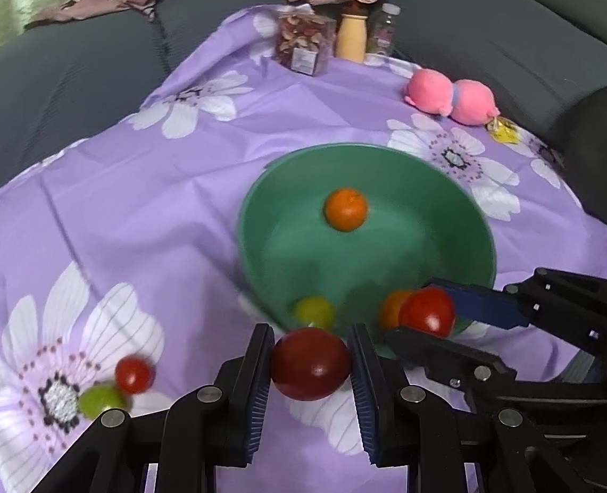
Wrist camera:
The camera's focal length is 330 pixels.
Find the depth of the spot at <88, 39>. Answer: The spot at <88, 39> sits about 14.9 inches away.
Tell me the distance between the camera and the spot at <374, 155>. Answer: It's 12.0 inches away.
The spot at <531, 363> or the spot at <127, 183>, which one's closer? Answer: The spot at <531, 363> is closer.
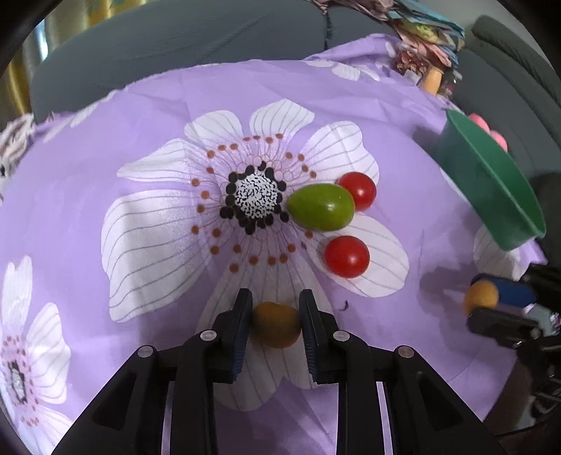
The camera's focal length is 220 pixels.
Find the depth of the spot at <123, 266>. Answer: The spot at <123, 266> sits about 3.7 inches away.
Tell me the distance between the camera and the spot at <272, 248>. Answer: It's 5.6 inches away.
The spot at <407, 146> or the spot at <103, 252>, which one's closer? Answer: The spot at <103, 252> is closer.
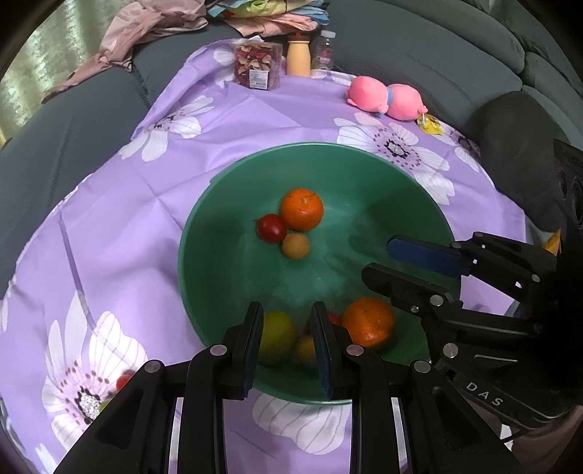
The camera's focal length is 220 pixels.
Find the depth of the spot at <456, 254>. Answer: The spot at <456, 254> sits about 4.2 inches away.
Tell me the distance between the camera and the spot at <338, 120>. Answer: It's 14.4 inches away.
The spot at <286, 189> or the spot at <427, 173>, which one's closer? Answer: The spot at <286, 189> is closer.
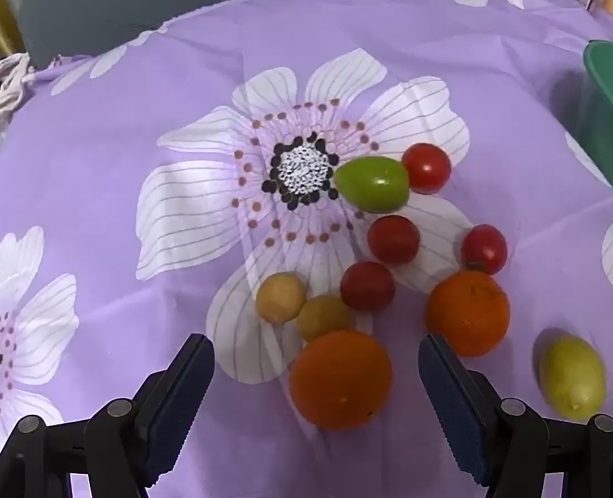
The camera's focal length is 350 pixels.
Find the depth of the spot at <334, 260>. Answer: The spot at <334, 260> sits about 7.8 inches away.
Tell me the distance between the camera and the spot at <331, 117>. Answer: It's 8.7 inches away.
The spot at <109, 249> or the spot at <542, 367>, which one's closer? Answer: The spot at <542, 367> is closer.
